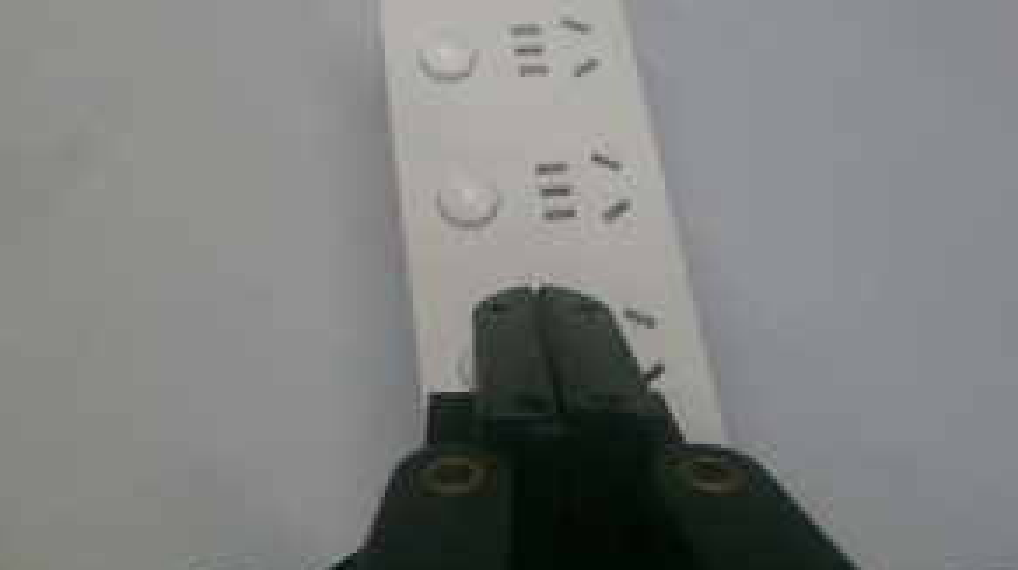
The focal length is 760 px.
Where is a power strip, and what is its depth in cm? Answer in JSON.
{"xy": [522, 141], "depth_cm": 19.2}
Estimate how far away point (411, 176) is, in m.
0.188
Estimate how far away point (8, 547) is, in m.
0.184
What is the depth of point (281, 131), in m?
0.226
